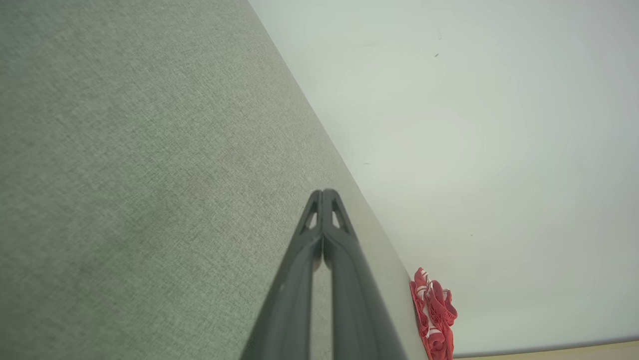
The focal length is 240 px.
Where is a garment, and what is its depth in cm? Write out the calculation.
Pixel: (434, 312)
Edges: (417, 317), (455, 309)
Size in the image = sqrt((455 - 417)^2 + (317 - 309)^2) = 39 px
Actual size: about 9.7 cm
Distance from the camera = focal length * actual size / size in the image = 240 * 9.7 / 39 = 59.7 cm
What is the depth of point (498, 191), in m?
0.694
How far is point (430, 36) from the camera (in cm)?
51.3
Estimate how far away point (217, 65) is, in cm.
26.5
